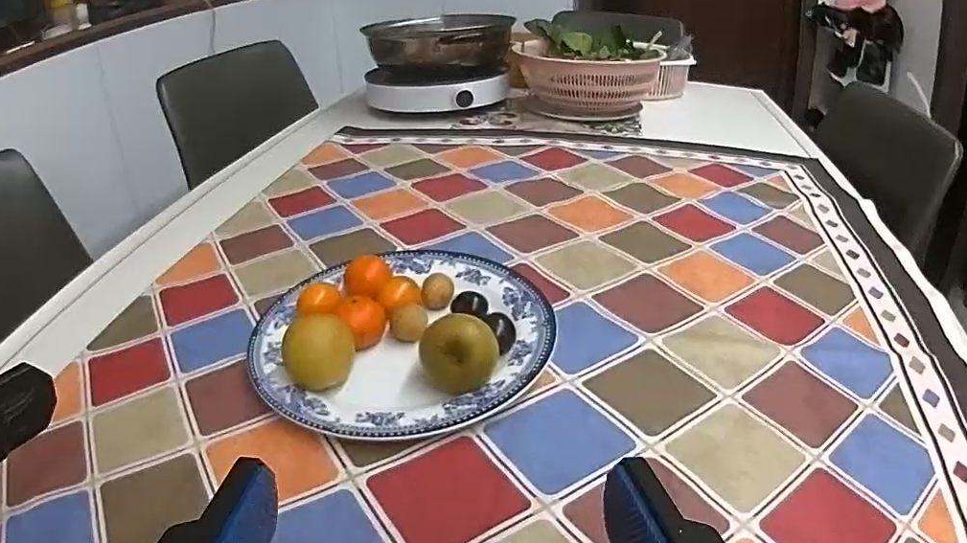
Operator: Find the true width of the greenish-yellow fruit located at <316, 344>. In cm, please. Roughly is fine.
Robot: I'd estimate 5 cm.
Operator: Find the distance between the orange located at <364, 314> and the camera. In cm, please. Roughly is fine.
Robot: Maybe 40 cm.
Operator: What's the camera's distance to the plate located at <385, 400>, in cm? Roughly is fine.
Robot: The depth is 37 cm.
